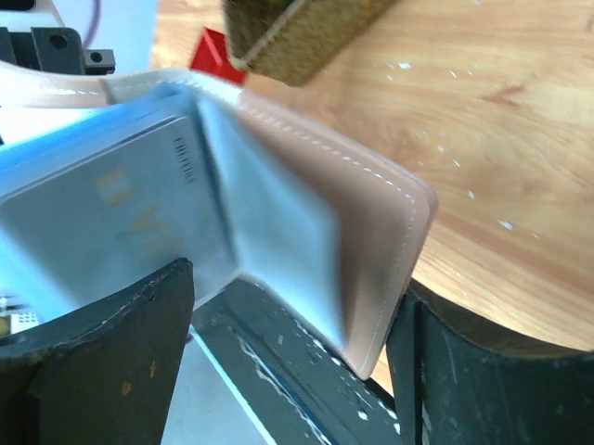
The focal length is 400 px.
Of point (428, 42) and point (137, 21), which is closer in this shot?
point (428, 42)

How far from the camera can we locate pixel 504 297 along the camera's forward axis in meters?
0.21

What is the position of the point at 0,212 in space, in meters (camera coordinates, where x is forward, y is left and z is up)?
(0.096, 0.072, 0.002)

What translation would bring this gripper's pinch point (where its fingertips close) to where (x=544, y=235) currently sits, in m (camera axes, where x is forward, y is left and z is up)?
(0.050, -0.130, 0.011)

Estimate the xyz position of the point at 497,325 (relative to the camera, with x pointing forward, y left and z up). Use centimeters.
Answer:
(8.6, -4.4, -2.3)

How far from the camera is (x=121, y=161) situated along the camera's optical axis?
0.11 m

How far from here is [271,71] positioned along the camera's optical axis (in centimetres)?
31.4

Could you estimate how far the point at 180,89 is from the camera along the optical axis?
0.12 m

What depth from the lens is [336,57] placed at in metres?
0.31

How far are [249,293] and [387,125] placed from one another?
0.22m

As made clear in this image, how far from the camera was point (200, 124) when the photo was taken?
11.9 centimetres

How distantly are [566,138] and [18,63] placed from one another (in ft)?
0.90

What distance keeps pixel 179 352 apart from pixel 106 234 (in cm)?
4.6

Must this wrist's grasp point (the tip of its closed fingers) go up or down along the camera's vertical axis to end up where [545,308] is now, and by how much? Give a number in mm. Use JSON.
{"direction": "down", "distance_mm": 26}

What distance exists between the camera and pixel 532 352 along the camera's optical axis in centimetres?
6.3

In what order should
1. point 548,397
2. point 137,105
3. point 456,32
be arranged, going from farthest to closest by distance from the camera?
point 456,32 → point 137,105 → point 548,397

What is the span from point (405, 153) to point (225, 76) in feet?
0.76

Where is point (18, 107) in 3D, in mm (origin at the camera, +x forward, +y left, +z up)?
(128, 90, 37)

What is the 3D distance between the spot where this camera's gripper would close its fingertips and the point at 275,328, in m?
0.24

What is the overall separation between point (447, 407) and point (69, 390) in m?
0.07

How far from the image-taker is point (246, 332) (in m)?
0.41

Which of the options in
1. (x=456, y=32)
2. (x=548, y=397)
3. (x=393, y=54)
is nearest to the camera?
(x=548, y=397)

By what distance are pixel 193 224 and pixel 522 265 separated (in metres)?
0.17

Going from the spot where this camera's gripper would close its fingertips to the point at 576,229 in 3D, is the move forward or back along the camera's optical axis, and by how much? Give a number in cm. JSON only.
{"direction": "forward", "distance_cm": 3.9}

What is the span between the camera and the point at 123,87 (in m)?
0.12

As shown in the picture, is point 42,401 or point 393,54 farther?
point 393,54

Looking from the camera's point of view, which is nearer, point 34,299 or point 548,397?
point 548,397
